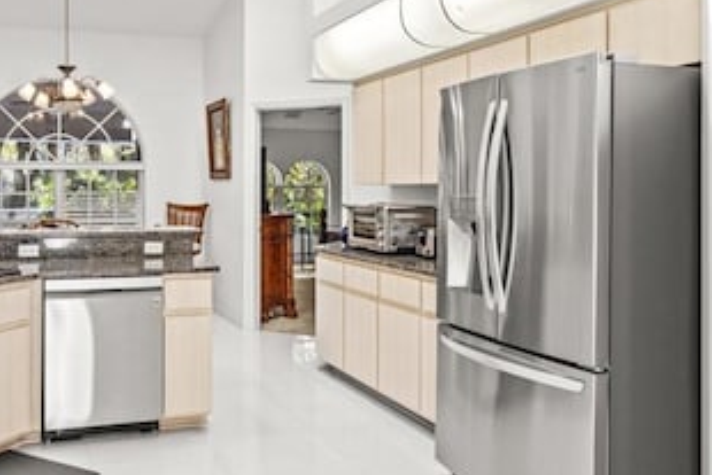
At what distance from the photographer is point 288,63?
20.7 feet

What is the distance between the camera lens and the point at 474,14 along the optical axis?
3.54 meters

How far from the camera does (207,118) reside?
7.59 meters

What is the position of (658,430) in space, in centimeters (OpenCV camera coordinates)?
(95, 62, 264)

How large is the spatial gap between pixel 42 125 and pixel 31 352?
16.5 feet

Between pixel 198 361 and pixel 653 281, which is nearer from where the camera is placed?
pixel 653 281

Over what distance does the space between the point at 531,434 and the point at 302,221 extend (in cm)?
838

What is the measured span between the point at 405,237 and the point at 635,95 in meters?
2.13

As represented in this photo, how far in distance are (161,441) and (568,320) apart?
1.99 m

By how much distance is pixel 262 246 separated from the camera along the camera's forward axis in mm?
6720

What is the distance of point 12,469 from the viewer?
2.97 metres

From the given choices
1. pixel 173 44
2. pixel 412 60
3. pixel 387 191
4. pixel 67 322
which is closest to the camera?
pixel 67 322

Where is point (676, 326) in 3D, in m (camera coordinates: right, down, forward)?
(1.02, 0.29, 2.65)

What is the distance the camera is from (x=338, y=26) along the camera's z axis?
4539 mm

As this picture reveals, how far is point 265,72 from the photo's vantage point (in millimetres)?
6296

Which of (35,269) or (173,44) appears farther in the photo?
(173,44)

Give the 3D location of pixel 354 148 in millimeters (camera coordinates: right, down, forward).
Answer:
(-33, -623, 5061)

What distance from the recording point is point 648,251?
2587 mm

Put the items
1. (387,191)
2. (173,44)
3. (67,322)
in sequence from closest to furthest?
(67,322), (387,191), (173,44)

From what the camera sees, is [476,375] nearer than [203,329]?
Yes

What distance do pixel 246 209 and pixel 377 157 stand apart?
2.02m

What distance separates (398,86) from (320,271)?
139 centimetres

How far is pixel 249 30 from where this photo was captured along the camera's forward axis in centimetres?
623
